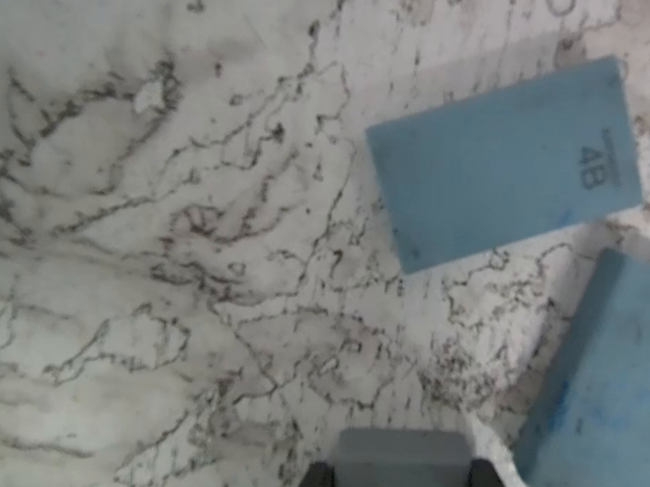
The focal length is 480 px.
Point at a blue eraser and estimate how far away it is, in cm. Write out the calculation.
Position in the image: (507, 166)
Endpoints: (385, 200), (630, 129)
Size in pixels = √((630 − 385)² + (200 − 129)²) = 255 px
Real size ≈ 4.1 cm
Depth = focal length × real size ÷ size in pixels = 480 × 4.1 ÷ 255 = 7.7 cm
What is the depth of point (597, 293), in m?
0.083
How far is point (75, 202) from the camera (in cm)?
8.2
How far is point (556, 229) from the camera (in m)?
0.081
